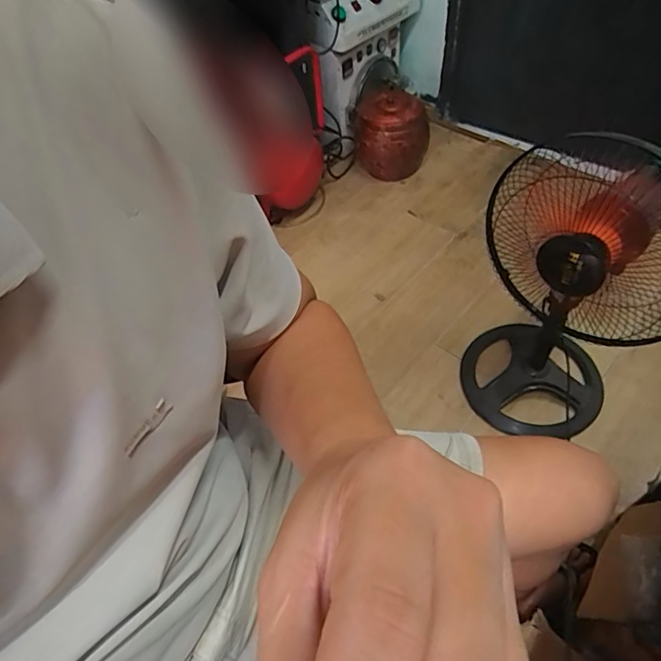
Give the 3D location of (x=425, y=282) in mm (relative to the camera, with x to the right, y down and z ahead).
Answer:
(282, -143, 1458)

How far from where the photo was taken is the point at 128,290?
228 mm

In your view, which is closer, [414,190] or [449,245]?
[449,245]

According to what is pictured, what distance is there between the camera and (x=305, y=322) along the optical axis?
381 millimetres

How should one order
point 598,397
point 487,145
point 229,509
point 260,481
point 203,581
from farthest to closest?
point 487,145 > point 598,397 > point 260,481 > point 229,509 > point 203,581

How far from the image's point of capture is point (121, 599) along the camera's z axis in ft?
0.908

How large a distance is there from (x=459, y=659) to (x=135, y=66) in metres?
0.238

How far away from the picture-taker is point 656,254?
0.639m

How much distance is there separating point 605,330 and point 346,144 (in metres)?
1.236

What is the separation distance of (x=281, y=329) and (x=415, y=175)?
1.519 metres

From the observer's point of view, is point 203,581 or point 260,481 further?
point 260,481

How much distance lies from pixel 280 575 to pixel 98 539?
0.517 feet

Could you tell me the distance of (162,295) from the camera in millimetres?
242

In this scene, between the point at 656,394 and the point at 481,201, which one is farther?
the point at 481,201

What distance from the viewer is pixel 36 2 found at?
0.187 m

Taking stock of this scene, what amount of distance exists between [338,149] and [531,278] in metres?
1.069

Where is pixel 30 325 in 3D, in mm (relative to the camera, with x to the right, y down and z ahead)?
(-118, -2, 196)

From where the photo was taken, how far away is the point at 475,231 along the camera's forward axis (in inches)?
59.63

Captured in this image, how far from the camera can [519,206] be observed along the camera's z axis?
808 millimetres

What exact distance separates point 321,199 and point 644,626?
4.729 feet

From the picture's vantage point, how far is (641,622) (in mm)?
660

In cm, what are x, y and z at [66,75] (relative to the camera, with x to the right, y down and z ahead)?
(-10.5, -10.1, 20.0)

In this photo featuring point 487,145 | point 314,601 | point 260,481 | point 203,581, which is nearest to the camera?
point 314,601
